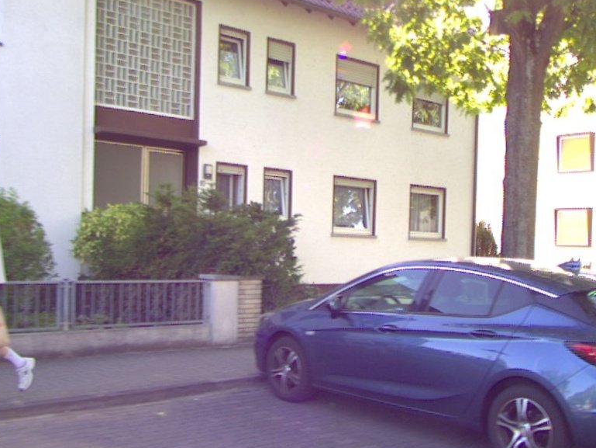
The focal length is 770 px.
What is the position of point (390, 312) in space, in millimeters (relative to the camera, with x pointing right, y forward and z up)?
(776, 6503, -722)

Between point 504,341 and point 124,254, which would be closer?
point 504,341

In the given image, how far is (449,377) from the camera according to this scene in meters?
5.96

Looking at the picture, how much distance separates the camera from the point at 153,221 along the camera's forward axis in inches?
471

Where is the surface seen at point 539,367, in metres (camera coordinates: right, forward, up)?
(1.69, 5.38, -0.96)

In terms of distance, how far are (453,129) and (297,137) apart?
580cm

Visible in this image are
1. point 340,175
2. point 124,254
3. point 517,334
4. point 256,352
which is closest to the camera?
point 517,334

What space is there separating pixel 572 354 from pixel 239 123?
40.2 ft

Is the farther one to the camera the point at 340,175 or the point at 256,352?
the point at 340,175

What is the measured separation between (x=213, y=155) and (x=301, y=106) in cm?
279

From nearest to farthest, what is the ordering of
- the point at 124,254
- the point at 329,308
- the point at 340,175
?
1. the point at 329,308
2. the point at 124,254
3. the point at 340,175

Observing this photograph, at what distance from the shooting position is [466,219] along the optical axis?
22018 millimetres

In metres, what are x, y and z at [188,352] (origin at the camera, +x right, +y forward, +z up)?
(-1.33, 9.28, -1.50)

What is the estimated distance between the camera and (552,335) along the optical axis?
5.41m

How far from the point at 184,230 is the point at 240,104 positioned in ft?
19.7

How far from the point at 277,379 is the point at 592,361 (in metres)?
3.30

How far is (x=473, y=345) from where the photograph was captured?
19.1ft

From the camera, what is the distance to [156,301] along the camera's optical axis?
12038 millimetres

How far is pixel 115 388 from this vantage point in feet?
23.0

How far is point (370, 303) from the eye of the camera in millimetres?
6888

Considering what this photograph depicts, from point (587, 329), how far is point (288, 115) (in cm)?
1293

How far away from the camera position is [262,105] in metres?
17.2

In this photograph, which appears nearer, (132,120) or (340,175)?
(132,120)
